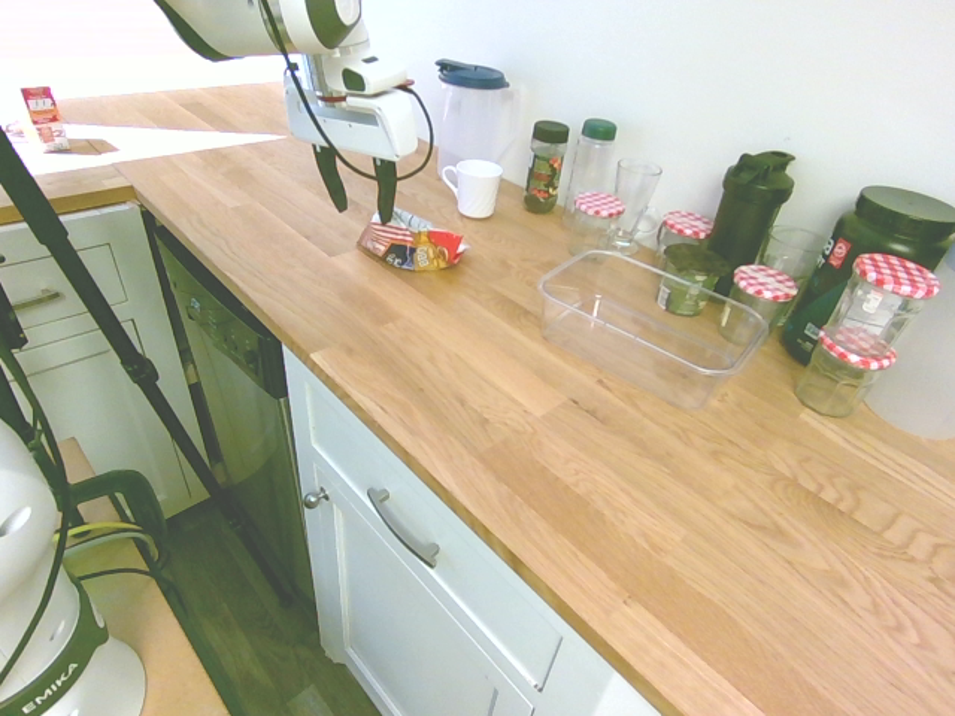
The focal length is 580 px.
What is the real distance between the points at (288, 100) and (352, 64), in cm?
14.6
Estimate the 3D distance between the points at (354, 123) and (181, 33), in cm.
20.0
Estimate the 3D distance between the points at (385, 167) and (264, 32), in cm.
20.7
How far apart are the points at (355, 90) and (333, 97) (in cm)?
5.0
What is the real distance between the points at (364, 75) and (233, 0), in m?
0.15
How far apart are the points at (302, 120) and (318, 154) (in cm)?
4.7
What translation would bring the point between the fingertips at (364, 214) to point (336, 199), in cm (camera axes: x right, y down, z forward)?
-4.0, -2.1, 0.2
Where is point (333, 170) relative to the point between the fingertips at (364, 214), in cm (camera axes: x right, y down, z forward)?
-3.9, -5.5, -1.9
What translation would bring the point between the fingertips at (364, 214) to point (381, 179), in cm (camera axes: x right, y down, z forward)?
3.5, -2.6, -7.2
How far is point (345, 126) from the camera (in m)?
0.72
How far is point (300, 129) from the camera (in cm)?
77.3
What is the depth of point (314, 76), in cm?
67.3
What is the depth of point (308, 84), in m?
0.69
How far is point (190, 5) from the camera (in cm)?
54.5
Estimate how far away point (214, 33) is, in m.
0.57
